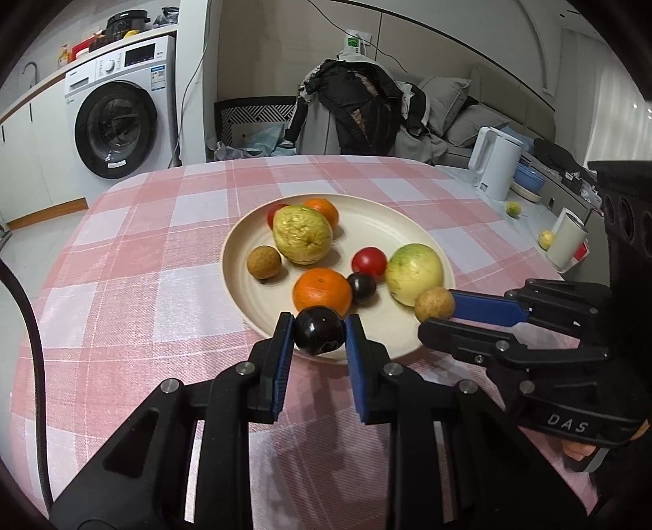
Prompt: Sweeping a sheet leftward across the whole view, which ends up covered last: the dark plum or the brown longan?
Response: the brown longan

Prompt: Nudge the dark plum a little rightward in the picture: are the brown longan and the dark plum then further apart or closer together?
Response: further apart

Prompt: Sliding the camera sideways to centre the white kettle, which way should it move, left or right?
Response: right

